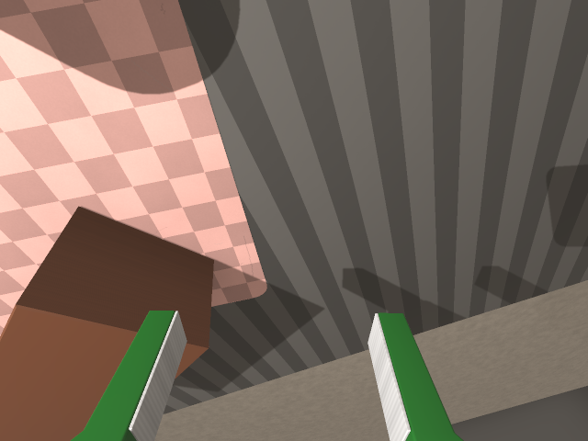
Looking through the camera, the box at column 92, row 322 is about 0.130 m away.
The distance from the box at column 92, row 322 to the spot at pixel column 150, row 191 is 0.070 m.
Along the camera's viewing axis, the spot at pixel column 266, row 209 is 0.187 m out.
The distance from the camera to the spot at pixel column 335, row 169 comes out to 0.176 m.
As far as I can tell, the spot at pixel column 150, row 191 is 0.166 m from the camera.
From the lens, the spot at pixel column 503, row 312 is about 1.977 m away.
The direct distance between the spot at pixel column 94, row 117 and the spot at pixel column 172, row 122 works out to 0.033 m.
